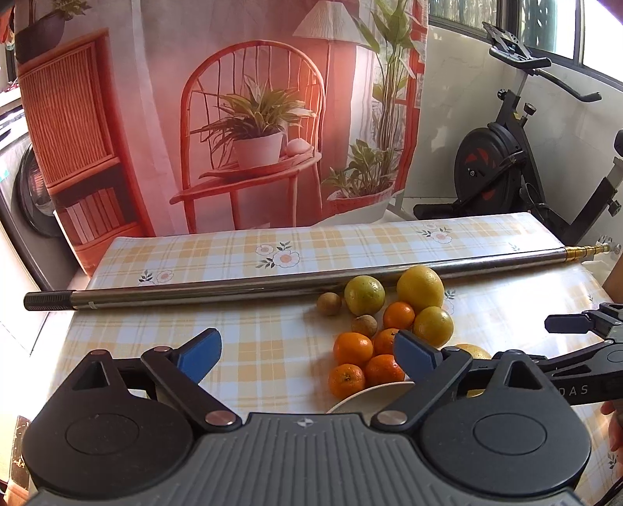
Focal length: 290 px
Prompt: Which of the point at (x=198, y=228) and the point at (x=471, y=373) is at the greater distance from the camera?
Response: The point at (x=198, y=228)

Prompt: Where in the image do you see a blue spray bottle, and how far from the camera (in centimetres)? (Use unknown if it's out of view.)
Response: unknown

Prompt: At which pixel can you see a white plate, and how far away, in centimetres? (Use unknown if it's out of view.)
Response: (x=374, y=393), 23.7 cm

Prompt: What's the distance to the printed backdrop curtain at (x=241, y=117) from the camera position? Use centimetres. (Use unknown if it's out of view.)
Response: 62.0 cm

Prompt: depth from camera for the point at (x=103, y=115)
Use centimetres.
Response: 42.1 cm

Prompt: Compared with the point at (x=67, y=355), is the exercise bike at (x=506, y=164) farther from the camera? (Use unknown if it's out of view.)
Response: Yes

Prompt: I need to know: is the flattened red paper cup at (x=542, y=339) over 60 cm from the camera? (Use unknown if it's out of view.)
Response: unknown

